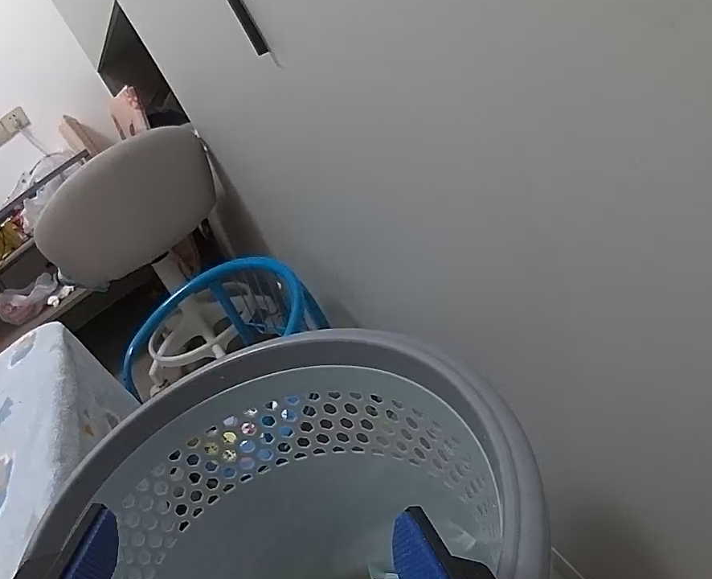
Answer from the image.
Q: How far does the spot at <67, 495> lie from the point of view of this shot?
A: 0.233 m
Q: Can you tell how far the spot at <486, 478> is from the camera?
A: 0.191 m
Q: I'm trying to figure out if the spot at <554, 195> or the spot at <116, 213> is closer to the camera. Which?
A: The spot at <554, 195>
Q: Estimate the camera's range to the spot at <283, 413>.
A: 0.300 m
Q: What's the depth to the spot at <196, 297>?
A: 1.113 m
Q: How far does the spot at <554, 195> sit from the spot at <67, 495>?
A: 0.331 m
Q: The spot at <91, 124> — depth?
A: 1.612 m
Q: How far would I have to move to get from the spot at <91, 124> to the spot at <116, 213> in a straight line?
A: 1.097 m
